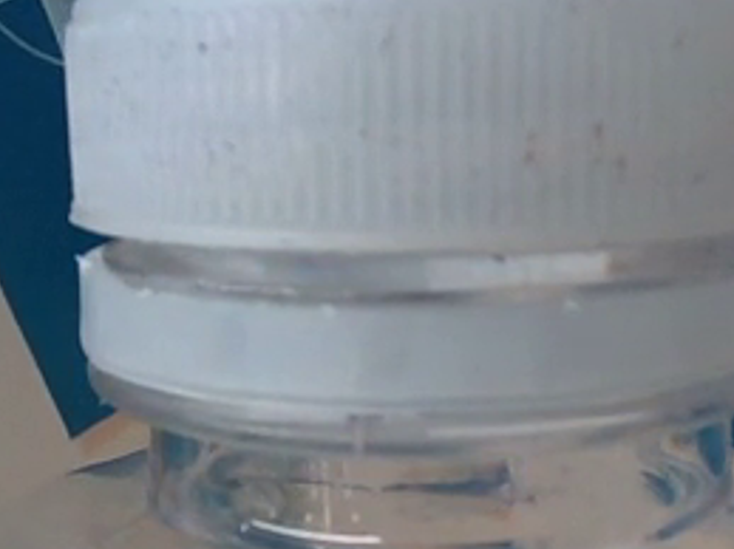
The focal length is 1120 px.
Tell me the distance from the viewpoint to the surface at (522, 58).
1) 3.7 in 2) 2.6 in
2
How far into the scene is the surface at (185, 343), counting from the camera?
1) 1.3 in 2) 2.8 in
2
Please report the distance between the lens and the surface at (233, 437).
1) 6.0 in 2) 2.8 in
2
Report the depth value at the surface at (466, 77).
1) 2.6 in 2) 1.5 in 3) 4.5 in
1
